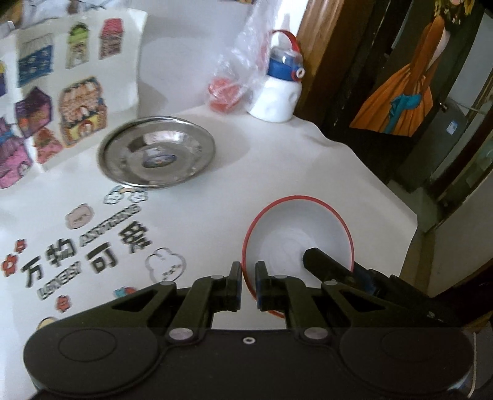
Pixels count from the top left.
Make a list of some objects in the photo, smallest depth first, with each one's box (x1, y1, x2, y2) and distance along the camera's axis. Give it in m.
- white bowl with red rim: [242, 195, 354, 298], 0.170 m
- round metal plate: [98, 116, 215, 189], 0.321 m
- clear plastic bag: [207, 0, 281, 113], 0.361 m

